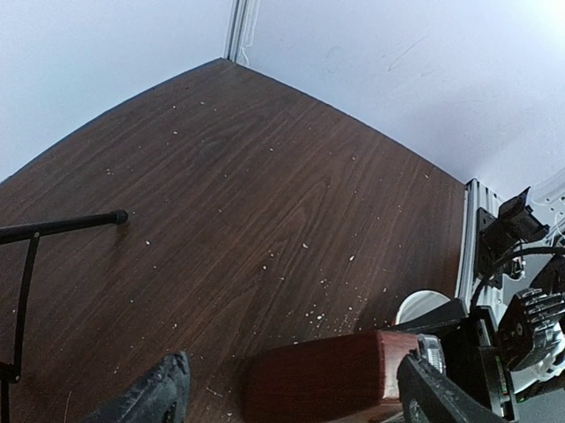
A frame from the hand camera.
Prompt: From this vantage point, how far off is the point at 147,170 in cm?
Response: 41.1 cm.

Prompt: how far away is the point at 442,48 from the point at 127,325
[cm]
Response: 72.8 cm.

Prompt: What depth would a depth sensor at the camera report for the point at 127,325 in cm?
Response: 27.6 cm.

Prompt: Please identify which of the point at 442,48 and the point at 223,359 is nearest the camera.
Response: The point at 223,359.

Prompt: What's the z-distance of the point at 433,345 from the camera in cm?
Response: 13.6 cm.

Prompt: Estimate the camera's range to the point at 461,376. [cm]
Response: 17.4 cm.

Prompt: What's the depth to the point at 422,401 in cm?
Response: 7.1 cm.

